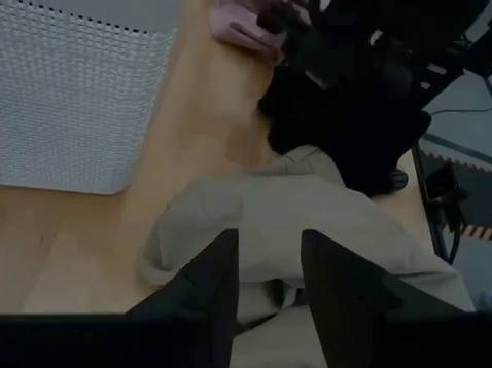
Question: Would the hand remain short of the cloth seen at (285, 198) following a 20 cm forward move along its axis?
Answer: No

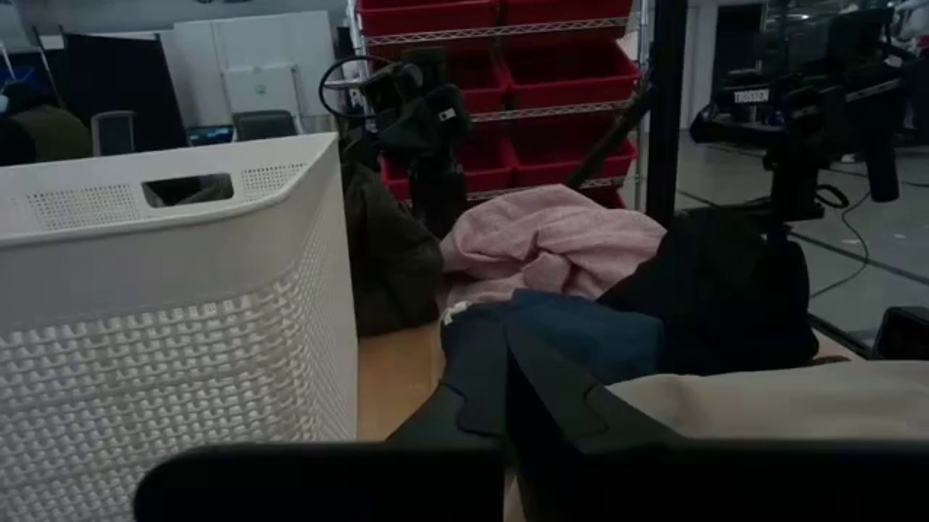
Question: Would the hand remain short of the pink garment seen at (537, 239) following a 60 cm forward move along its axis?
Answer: No

